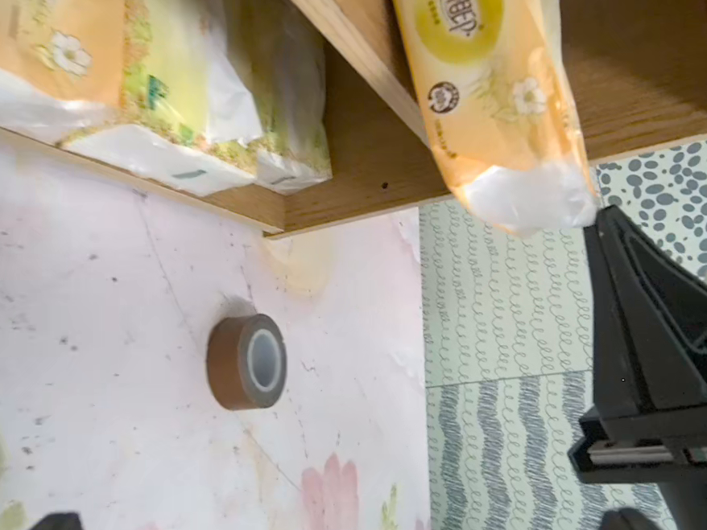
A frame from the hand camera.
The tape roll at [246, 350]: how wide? About 5.4 centimeters, judging by the image.
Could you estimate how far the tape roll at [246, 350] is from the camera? About 34.1 centimeters.
